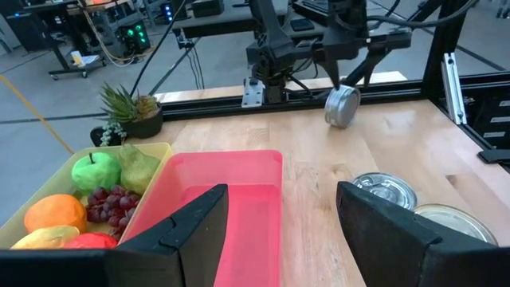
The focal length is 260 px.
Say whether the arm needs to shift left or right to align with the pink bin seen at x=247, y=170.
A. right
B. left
B

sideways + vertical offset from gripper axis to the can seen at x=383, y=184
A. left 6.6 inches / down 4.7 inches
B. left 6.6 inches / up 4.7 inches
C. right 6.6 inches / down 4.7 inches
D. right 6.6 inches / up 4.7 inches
C

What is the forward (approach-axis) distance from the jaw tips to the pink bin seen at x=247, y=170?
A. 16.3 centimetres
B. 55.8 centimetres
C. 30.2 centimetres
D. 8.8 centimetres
C

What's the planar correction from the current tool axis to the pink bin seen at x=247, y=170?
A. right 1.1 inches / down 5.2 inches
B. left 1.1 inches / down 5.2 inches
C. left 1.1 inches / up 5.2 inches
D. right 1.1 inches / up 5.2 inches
B

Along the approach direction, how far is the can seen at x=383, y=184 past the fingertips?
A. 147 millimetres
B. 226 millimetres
B

